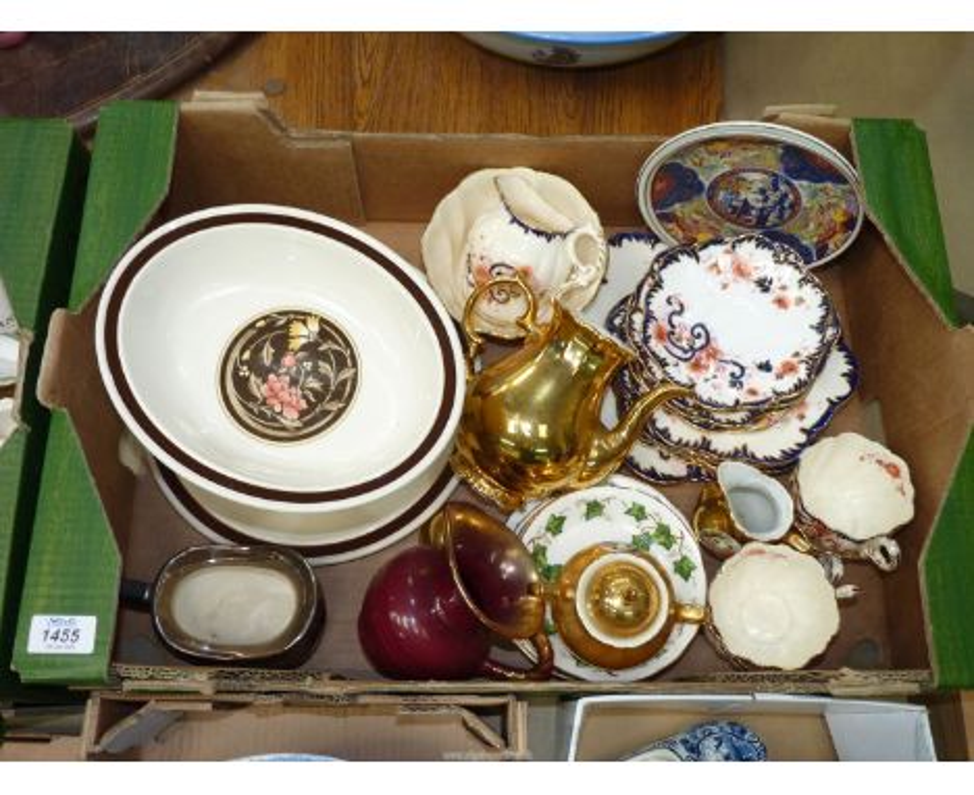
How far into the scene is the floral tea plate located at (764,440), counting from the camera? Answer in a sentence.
Its depth is about 44.7 inches.
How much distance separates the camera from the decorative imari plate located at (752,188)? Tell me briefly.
About 46.2 inches from the camera.
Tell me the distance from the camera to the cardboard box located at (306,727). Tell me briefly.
Depth: 42.7 inches.
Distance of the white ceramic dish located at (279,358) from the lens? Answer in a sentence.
Its depth is about 43.5 inches.
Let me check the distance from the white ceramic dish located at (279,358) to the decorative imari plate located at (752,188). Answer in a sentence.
They're about 14.0 inches apart.
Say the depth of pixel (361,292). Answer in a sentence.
Its depth is about 43.7 inches.
